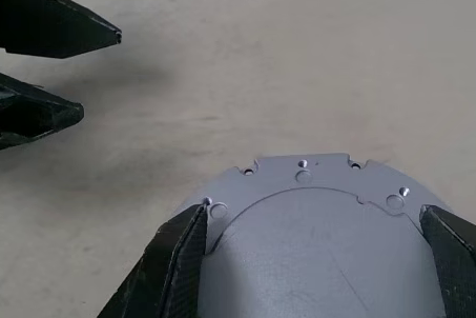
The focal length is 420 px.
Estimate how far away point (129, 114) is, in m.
0.176
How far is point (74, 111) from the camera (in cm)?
11.8
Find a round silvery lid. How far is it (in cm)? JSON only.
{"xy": [321, 306], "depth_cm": 9.0}
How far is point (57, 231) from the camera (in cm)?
13.5
